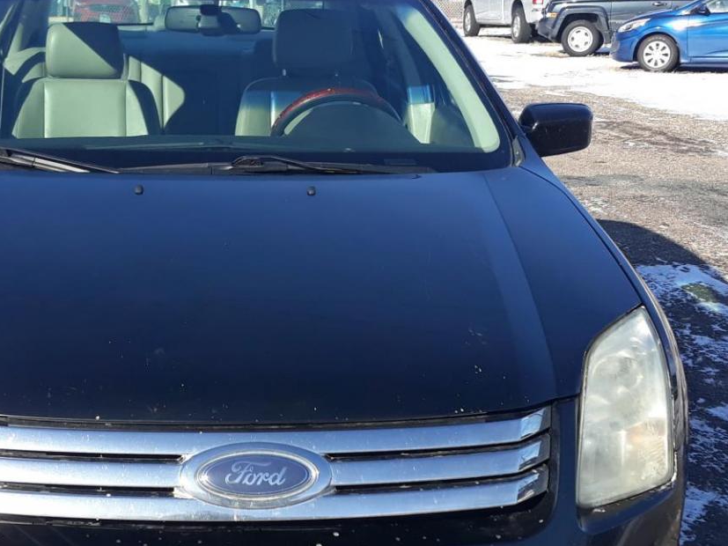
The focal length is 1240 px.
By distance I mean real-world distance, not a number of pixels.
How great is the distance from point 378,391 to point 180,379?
34 centimetres

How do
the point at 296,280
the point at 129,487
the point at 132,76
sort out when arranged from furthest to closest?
1. the point at 132,76
2. the point at 296,280
3. the point at 129,487

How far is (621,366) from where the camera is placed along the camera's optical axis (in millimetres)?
2351

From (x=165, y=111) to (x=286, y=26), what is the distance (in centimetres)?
55

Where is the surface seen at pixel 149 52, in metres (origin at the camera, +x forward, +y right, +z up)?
(3.54, -0.62, 0.63)

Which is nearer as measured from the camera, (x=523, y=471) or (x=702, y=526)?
(x=523, y=471)

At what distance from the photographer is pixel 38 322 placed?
2186mm

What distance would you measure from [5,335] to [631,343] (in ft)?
3.82

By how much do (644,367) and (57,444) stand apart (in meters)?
1.10

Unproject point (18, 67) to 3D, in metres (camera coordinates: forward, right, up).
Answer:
(3.42, -0.96, 0.57)

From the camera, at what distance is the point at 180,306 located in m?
2.27

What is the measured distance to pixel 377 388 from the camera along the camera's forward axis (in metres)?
2.11

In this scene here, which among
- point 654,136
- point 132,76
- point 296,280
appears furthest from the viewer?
point 654,136

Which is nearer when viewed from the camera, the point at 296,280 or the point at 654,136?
the point at 296,280

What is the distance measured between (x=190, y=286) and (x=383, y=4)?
174 cm

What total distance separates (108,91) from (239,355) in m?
1.43

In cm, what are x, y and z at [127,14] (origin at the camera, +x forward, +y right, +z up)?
(362, -69, 76)

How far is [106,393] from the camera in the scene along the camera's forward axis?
202cm

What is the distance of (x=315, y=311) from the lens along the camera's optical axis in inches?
91.1

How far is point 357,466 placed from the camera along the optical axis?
203cm

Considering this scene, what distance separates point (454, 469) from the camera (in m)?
2.08

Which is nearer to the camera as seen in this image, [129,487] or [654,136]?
[129,487]

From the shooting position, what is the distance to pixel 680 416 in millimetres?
2430
